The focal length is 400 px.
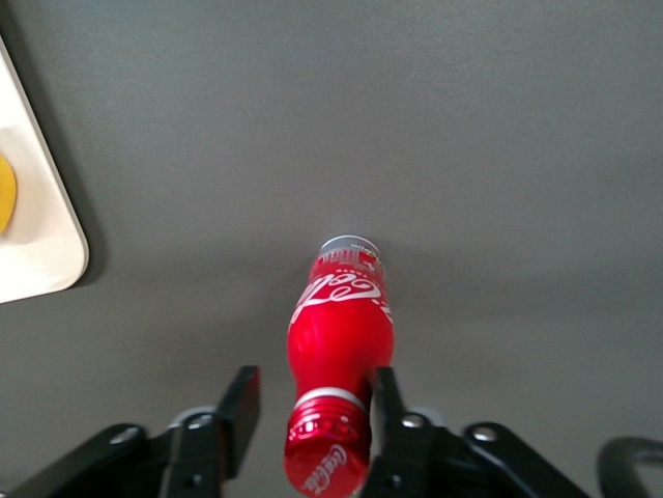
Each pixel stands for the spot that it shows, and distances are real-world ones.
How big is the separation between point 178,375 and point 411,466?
10.97 inches

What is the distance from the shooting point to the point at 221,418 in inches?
4.52

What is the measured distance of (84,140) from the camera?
269 millimetres

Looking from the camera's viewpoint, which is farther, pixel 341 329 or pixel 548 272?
pixel 548 272

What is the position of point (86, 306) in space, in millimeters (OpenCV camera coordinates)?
(-191, 44, 303)

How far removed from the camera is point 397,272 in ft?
0.938

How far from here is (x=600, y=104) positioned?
250mm

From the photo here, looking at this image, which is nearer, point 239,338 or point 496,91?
point 496,91

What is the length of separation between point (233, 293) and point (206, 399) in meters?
0.098

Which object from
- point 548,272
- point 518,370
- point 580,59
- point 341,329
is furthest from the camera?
point 518,370

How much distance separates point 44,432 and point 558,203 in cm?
44.7

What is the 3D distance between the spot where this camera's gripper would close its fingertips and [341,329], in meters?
0.025

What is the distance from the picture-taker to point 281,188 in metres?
0.273

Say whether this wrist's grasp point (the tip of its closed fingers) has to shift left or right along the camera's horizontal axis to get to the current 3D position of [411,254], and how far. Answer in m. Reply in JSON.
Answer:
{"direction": "right", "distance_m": 0.063}

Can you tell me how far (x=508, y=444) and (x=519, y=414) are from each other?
259mm

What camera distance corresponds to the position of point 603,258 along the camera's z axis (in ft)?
0.912

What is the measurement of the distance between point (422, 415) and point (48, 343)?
0.326 metres

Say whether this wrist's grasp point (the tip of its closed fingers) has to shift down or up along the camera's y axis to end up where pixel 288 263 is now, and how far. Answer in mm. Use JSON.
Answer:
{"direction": "up", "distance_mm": 44}

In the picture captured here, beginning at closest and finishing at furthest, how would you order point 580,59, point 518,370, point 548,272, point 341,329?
1. point 341,329
2. point 580,59
3. point 548,272
4. point 518,370

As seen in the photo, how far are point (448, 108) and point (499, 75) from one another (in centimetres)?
3.7

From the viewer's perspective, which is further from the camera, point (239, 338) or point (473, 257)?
point (239, 338)

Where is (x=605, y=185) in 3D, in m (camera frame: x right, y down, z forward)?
(0.180, -0.043, 0.264)

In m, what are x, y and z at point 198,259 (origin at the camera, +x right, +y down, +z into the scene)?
(-0.100, 0.007, 0.289)

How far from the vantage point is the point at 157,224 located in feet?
0.929

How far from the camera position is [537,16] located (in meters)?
0.238

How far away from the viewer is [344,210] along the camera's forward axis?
0.902 feet

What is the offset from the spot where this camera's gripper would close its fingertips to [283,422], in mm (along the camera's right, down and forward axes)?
(-33, 88, 170)
